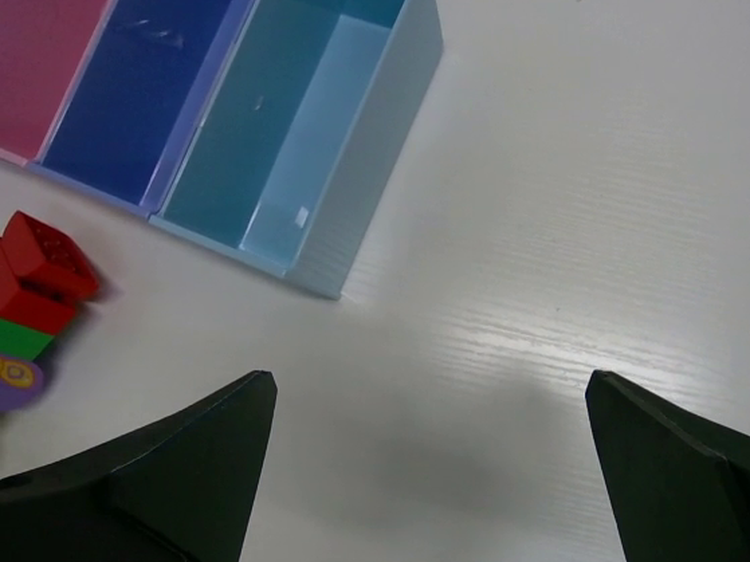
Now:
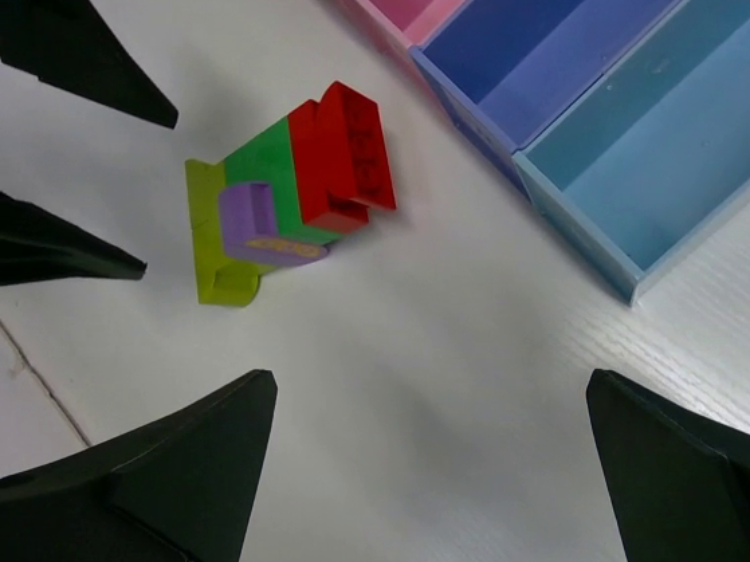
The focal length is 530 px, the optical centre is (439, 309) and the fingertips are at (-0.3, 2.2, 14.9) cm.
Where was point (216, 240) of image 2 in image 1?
out of view
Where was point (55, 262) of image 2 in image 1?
out of view
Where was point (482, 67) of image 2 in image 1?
[123, 157]
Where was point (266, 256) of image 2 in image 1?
out of view
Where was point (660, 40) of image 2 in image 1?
[237, 85]
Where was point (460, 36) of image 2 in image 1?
[78, 140]
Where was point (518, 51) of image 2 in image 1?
[157, 132]
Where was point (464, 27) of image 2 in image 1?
[77, 131]
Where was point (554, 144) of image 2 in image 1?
[198, 197]
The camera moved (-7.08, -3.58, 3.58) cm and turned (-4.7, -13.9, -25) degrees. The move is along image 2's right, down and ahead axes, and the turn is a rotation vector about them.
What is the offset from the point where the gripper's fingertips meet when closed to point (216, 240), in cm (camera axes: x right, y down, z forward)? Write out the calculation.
Same point in image 1: out of view, so can't triangulate
Depth ≈ 31.0 cm
Right of the camera = (x − centre x) × depth / focal length = (216 − 439) × 31.0 / 530 = -13.0 cm
Down from the camera = (y − centre y) × depth / focal length = (240 − 309) × 31.0 / 530 = -4.0 cm
Offset = (right, down, depth) − fingertips = (-13.0, -4.0, 31.0) − (-0.3, 2.2, 14.9) = (-12.7, -6.2, 16.1) cm
Between the fingers? no
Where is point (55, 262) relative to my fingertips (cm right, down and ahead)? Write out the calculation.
Same point in image 1: out of view, so can't triangulate
Depth ≈ 22.9 cm
Right of the camera ≈ -16.8 cm
Down from the camera ≈ -2.1 cm
Offset = (right, down, depth) − fingertips = (-16.8, -2.1, 22.9) − (-0.3, 2.2, 14.9) = (-16.5, -4.3, 8.0) cm
Between the fingers? no
